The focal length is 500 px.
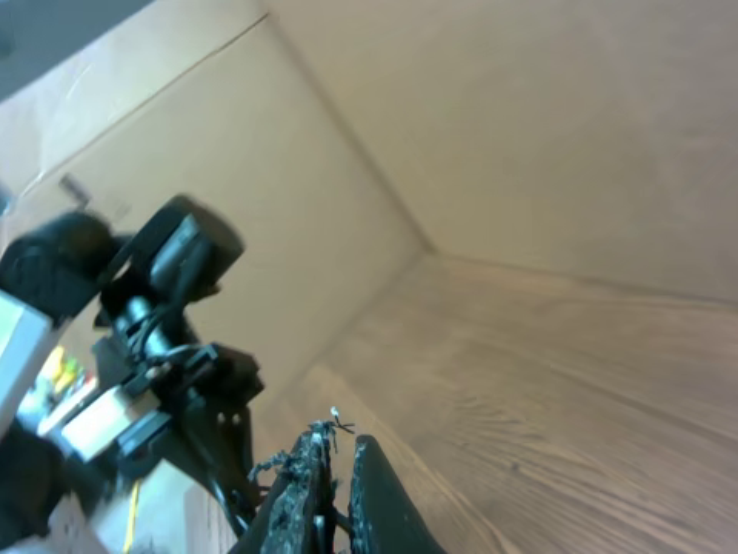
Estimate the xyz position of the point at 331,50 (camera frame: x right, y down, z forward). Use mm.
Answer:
(-71, -425, 927)

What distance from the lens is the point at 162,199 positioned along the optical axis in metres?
0.993

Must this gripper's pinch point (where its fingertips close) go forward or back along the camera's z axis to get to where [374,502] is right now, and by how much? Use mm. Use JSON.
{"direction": "back", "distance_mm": 28}

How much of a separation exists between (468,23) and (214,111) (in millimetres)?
579

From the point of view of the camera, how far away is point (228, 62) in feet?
3.244

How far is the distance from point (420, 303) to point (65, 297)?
74.6 cm

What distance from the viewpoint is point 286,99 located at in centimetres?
104.9

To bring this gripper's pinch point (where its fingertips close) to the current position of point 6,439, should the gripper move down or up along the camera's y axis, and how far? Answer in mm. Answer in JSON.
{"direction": "down", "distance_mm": 116}

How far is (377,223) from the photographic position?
1.203 meters

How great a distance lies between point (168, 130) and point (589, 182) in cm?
77.3

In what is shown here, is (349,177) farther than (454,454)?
Yes

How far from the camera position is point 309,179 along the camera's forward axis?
1.108 metres

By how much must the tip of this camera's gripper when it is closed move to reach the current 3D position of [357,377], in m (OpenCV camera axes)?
(-0.018, 0.157, 0.858)

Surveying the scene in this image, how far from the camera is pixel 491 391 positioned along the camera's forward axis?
2.335ft

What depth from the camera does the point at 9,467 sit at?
439 mm

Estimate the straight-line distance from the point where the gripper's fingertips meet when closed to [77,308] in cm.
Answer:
33.6

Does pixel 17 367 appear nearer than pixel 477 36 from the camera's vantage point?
Yes

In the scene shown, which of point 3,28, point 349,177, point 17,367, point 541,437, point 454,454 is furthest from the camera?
point 3,28

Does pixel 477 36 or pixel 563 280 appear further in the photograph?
pixel 563 280

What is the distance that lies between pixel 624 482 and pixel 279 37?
972mm

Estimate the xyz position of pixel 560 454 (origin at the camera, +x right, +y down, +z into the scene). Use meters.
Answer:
(0.216, 0.200, 0.570)

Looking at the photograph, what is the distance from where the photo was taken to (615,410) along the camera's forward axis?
57.0cm

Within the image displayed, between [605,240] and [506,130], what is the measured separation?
7.97 inches

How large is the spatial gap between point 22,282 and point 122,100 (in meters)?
0.710

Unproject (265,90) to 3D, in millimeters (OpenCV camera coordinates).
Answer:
(-216, -390, 1028)

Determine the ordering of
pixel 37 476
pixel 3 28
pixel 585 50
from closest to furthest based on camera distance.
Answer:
1. pixel 37 476
2. pixel 585 50
3. pixel 3 28

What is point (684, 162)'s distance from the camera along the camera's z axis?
514mm
